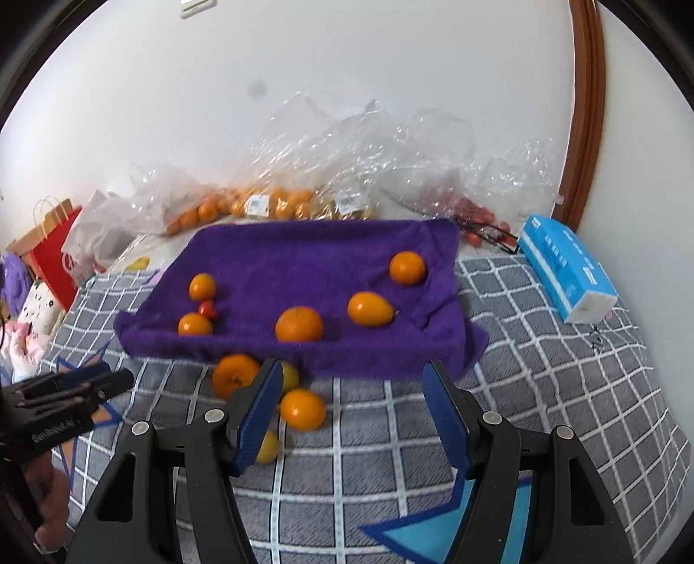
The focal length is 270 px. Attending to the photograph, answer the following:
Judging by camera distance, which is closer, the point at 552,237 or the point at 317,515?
the point at 317,515

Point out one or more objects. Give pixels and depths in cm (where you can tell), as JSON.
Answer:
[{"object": "yellow fruit", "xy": [289, 375]}, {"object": "purple towel", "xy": [303, 255], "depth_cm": 34.3}]

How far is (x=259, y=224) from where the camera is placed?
352 mm

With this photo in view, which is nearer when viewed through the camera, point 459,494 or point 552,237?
point 459,494

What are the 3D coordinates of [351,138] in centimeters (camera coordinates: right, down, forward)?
(-0.1, -25.7, 38.4)

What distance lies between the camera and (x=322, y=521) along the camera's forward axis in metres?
0.13

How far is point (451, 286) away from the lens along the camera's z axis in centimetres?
23.5

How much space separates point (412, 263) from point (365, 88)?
1.135 ft

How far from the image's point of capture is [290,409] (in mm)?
174

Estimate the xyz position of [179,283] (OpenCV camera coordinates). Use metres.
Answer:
(-0.211, -0.014, 0.279)

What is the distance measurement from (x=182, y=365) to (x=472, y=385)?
0.892 ft

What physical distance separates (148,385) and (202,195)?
36.3 cm

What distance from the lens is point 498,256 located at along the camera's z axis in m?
0.34

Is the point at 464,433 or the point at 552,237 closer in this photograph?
the point at 464,433

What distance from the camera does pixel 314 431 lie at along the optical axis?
18.4 centimetres

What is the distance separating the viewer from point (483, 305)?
266 mm

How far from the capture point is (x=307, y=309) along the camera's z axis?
0.765 ft

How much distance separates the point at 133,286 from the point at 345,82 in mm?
492
